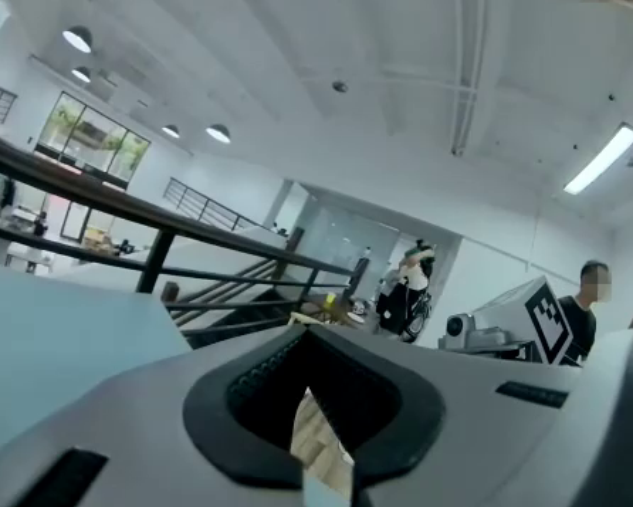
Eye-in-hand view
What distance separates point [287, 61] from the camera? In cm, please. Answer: Point [287, 61] sits about 258.2 centimeters away.
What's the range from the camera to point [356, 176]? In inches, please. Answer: I'd estimate 143.6 inches.
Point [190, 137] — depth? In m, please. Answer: 5.397 meters or so.
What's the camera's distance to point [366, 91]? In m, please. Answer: The camera is 2.792 meters from point [366, 91].
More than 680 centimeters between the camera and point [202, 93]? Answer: Nope.
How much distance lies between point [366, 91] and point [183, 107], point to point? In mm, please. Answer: About 5121 millimeters, straight-line.
